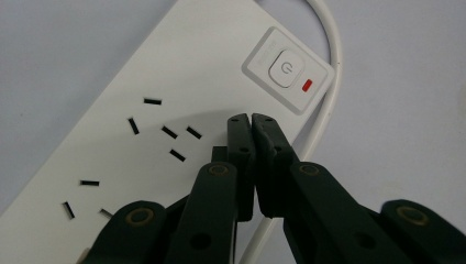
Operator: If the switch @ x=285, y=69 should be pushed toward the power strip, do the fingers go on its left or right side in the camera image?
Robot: right
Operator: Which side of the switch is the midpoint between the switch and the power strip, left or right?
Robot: left
